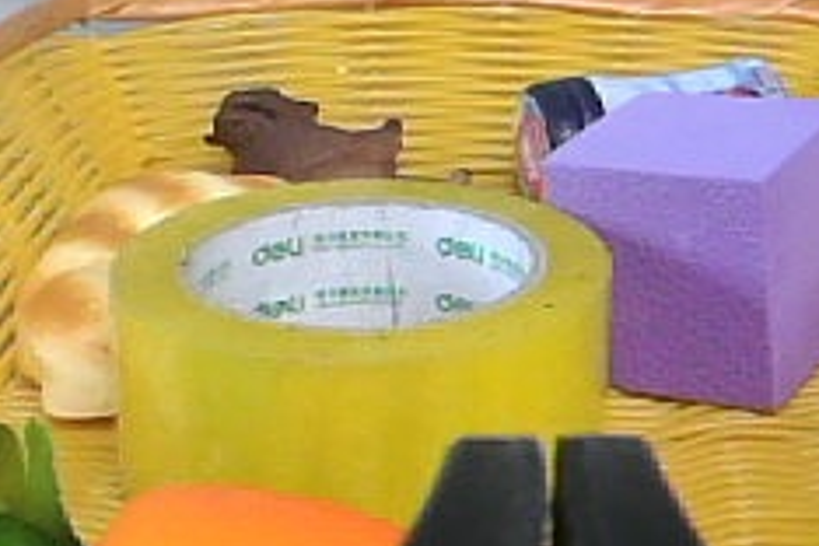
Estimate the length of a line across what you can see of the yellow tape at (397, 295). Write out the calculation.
Actual span ≈ 9.9 cm
Edges: (120, 350), (607, 350)
Apparent span = 607 − 120 = 487 px
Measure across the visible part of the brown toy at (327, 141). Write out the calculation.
Actual span ≈ 5.5 cm
Edges: (213, 125), (397, 151)
Apparent span = √((397 − 213)² + (151 − 125)²) = 186 px
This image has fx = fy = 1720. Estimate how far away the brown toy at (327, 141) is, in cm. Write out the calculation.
Depth = focal length × actual span / apparent span = 1720 × 5.5 / 186 = 50.9 cm
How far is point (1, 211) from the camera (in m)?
0.441
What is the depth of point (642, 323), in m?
0.411
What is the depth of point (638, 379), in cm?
41.7
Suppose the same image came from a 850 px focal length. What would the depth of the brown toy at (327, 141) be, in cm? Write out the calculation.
Depth = focal length × actual span / apparent span = 850 × 5.5 / 186 = 25.1 cm
